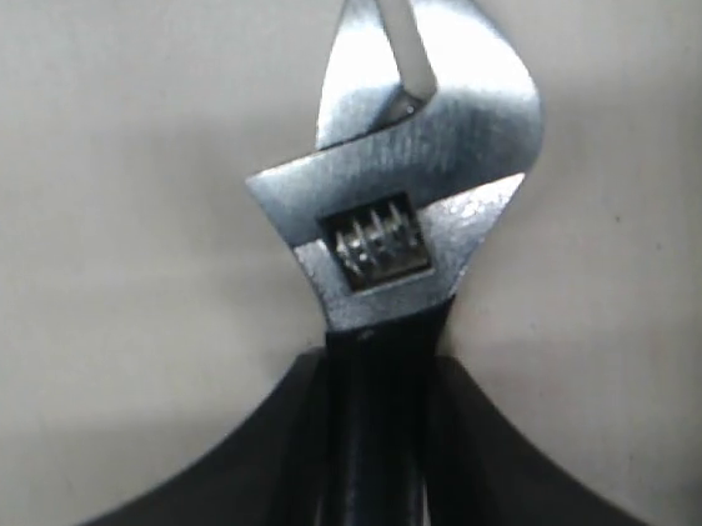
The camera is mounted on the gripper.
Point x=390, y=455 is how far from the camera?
114 mm
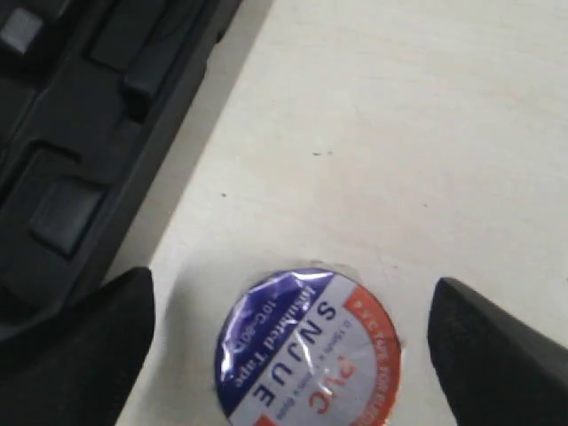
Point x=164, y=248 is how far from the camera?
152 mm
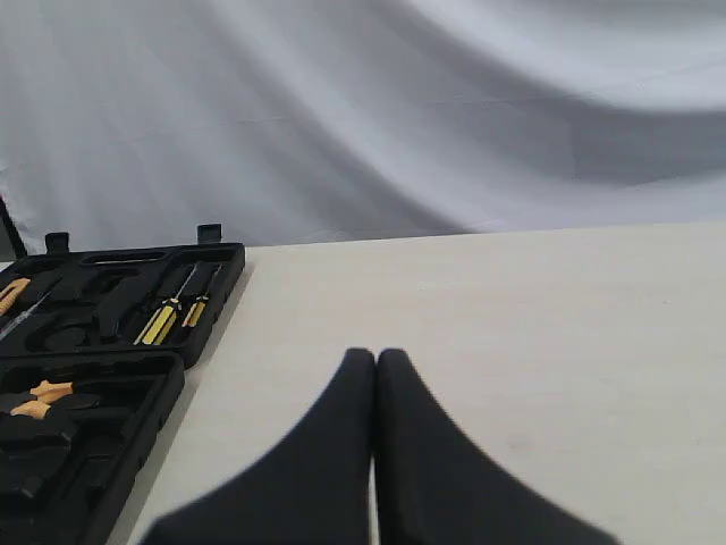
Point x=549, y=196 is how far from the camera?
1116 mm
